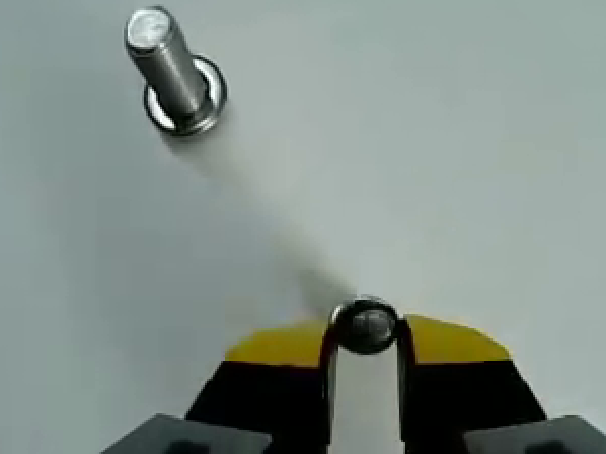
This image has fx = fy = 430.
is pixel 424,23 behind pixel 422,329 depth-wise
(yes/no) Yes.
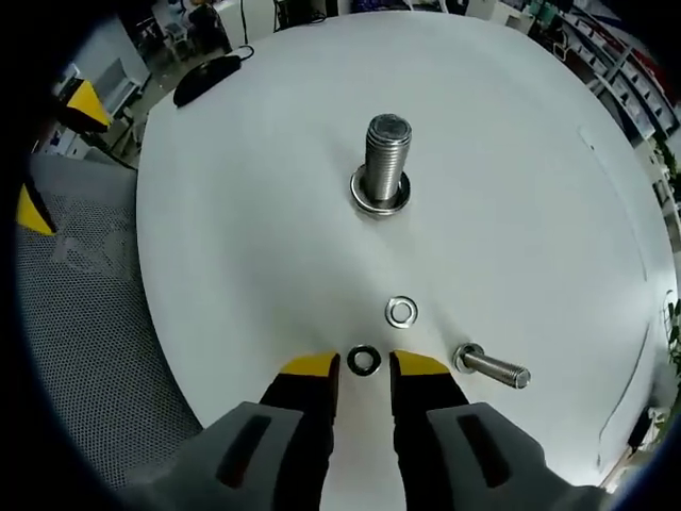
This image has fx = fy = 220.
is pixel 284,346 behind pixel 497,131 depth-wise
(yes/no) No.
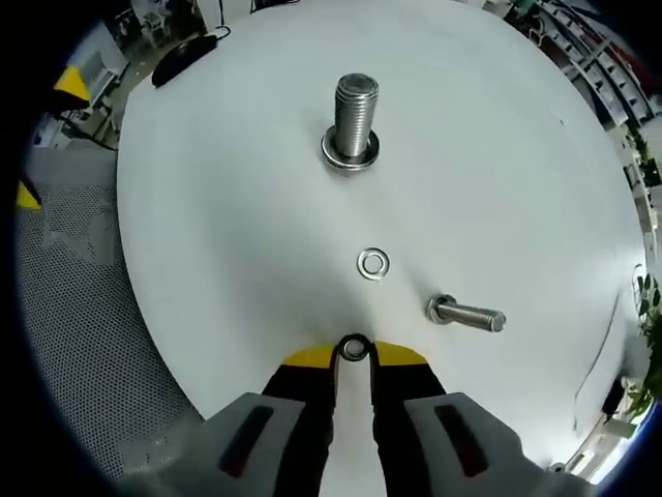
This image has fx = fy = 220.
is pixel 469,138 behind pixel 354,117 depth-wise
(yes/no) Yes.
